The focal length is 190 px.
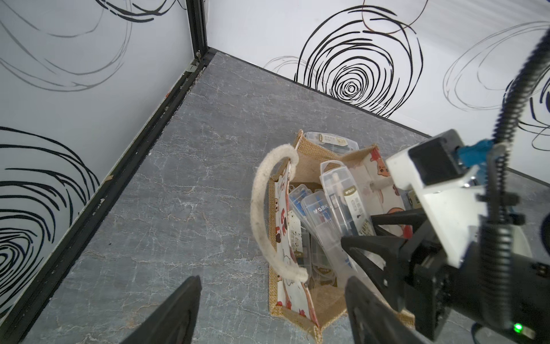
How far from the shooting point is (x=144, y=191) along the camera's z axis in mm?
328

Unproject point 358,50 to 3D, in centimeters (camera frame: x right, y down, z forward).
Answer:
(21.0, -28.4, 47.5)

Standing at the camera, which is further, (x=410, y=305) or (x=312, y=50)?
(x=312, y=50)

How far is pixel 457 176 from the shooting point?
0.133 metres

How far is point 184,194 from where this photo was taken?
0.341 metres

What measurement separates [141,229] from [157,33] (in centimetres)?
35.9

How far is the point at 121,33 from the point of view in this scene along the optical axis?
12.29 inches

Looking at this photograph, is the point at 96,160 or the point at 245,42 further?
the point at 245,42

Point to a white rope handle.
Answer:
[259, 208]

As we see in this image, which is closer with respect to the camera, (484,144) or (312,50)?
(484,144)

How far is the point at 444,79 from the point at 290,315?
0.601 m

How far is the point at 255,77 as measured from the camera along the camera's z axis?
0.503 metres

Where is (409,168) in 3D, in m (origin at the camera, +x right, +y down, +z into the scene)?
(0.109, -0.004, 0.153)

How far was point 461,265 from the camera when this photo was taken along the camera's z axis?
5.83 inches

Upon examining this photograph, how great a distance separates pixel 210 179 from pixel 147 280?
172 millimetres

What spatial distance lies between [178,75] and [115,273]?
43.5 cm

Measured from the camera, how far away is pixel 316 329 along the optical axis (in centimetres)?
16.7

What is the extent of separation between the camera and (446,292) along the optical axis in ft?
0.498
